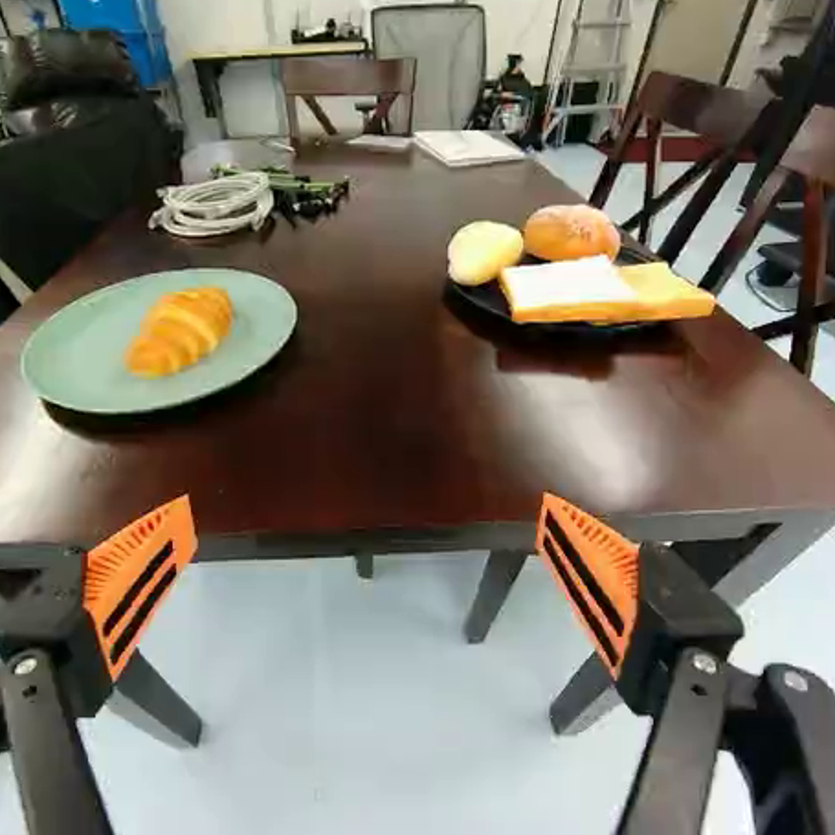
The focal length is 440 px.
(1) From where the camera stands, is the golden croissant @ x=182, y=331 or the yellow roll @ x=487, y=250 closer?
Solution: golden croissant
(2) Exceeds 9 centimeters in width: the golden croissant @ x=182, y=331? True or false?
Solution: False.
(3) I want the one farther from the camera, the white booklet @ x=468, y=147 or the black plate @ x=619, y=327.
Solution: white booklet
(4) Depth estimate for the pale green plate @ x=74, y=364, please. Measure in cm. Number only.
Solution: 40.5
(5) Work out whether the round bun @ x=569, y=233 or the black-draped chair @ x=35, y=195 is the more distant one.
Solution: black-draped chair
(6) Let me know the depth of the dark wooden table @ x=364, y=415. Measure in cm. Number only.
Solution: 35.6
